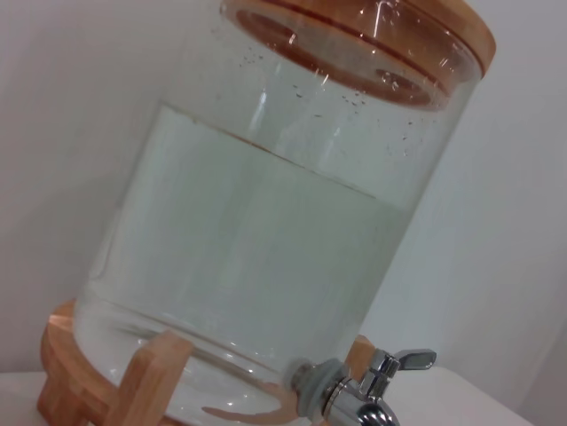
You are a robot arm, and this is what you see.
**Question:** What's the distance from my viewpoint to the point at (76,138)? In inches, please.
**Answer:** Around 13.9 in.

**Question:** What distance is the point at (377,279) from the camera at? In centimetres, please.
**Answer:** Around 26.7 cm.

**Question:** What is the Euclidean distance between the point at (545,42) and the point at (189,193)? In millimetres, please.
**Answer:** My estimate is 572 mm.

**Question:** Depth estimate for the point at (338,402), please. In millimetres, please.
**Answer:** Roughly 251 mm from the viewpoint.

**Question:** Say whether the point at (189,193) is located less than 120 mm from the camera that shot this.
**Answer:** No

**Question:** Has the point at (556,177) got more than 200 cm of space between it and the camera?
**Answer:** No

